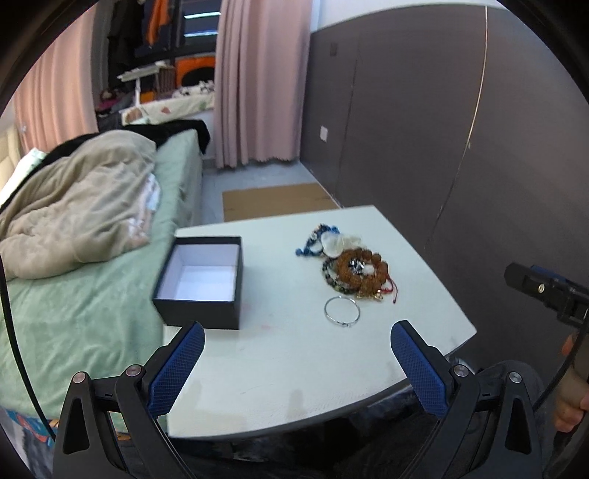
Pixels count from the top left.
- Give a pixel on a dark panelled wall, and its distance along the optical axis in centimetres.
- [460, 147], 52 centimeters
- Which is at less depth: the spot at [217, 106] or the spot at [229, 394]? Reply in plain English.
- I'd say the spot at [229, 394].
- Locate a white table with one point.
- [279, 354]
- How far from the camera would you say the spot at [150, 204] is? [centimetres] A rough figure will do. Reply in plain English.
- About 46 centimeters.
